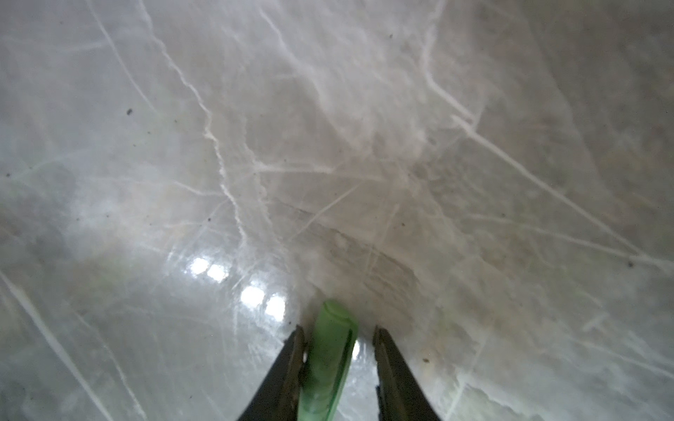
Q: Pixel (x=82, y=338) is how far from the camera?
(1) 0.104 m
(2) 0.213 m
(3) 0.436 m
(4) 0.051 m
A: 1
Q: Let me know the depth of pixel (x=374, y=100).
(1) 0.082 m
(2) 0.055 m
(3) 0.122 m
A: 1
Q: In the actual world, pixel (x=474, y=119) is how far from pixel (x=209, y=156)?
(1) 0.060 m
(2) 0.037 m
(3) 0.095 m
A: 3
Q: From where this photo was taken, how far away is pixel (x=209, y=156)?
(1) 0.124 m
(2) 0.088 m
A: 2
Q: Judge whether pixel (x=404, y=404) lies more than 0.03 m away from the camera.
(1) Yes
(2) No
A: 1
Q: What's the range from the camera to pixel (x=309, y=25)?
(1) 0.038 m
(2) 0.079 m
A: 2
